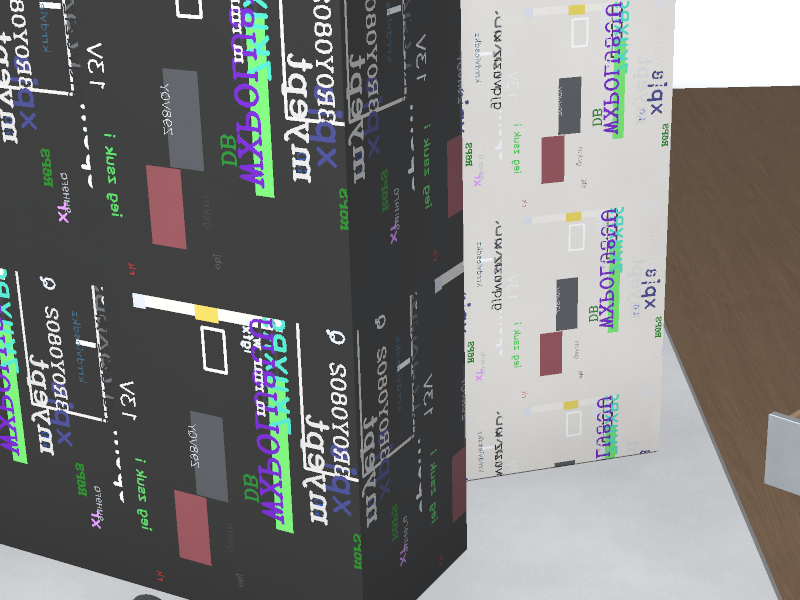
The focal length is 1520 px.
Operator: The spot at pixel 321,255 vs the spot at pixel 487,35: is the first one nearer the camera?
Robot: yep
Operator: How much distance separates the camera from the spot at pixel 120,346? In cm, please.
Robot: approximately 38.5 cm
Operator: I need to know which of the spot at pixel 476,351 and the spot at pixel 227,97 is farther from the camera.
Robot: the spot at pixel 476,351
